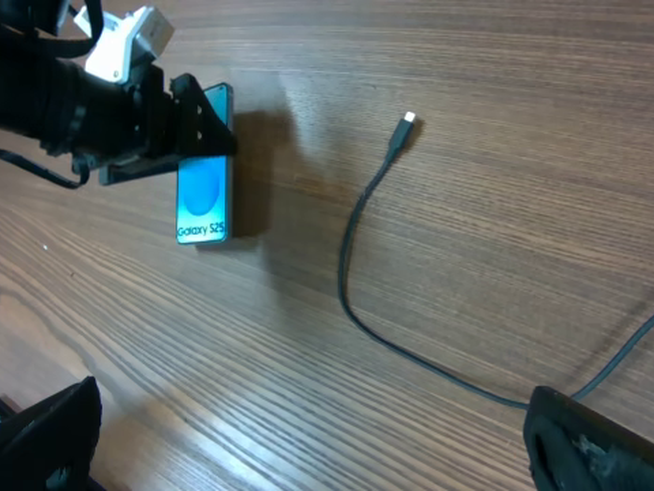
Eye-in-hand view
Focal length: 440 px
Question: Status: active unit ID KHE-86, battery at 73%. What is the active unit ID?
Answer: KHE-86

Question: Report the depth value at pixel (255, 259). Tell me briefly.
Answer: Maybe 40.2 centimetres.

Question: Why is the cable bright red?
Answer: It isn't; it's dark grey or black.

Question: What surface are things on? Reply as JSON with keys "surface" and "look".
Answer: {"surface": "table or desk", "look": "brown wood grain"}

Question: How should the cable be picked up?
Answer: Gently, by its connector housing

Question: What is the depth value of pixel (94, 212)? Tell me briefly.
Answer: Looks like 50.3 centimetres.

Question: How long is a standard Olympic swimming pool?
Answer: 50 metres

